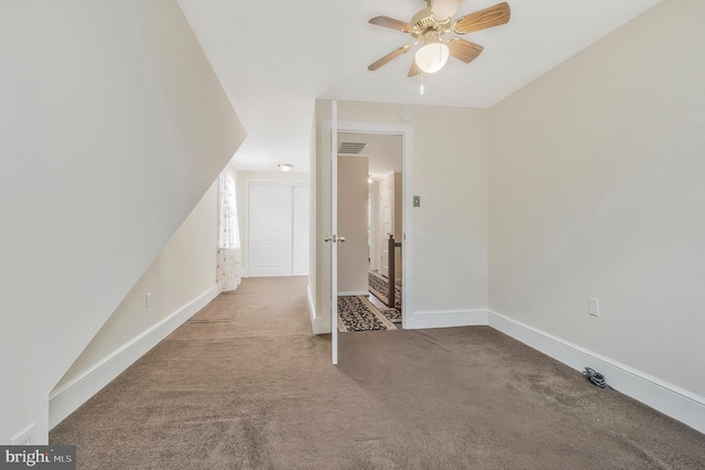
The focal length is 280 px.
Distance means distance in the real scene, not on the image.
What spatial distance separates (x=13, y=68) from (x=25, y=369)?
0.98m

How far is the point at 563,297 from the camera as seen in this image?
2.28 metres

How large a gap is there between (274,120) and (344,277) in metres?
2.61

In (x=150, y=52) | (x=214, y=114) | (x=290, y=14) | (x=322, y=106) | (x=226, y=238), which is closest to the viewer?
(x=150, y=52)

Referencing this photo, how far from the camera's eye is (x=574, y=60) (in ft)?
7.13

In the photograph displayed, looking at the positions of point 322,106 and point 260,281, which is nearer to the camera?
point 322,106

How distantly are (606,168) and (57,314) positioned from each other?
3107 millimetres

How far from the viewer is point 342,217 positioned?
473cm

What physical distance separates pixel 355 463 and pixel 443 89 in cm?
295

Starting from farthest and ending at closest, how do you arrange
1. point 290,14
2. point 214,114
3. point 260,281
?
point 260,281, point 214,114, point 290,14

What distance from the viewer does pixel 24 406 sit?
3.43ft

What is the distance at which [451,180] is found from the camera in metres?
3.12

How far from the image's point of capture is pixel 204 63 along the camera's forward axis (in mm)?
2158

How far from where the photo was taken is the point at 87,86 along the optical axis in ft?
3.41

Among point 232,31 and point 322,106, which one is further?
point 322,106

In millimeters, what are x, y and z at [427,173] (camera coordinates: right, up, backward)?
(819, 664, -3080)

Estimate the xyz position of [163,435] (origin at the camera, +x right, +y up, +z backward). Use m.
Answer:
(-0.97, -1.02, -1.45)

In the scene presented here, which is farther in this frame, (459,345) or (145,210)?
(459,345)

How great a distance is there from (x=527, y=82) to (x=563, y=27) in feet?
2.45

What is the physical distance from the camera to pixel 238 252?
5.21 m

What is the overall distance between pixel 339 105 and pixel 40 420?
2999 mm

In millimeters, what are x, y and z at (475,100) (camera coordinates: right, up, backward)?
(1293, 1409, -2986)

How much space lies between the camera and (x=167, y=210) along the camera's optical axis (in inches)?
69.6
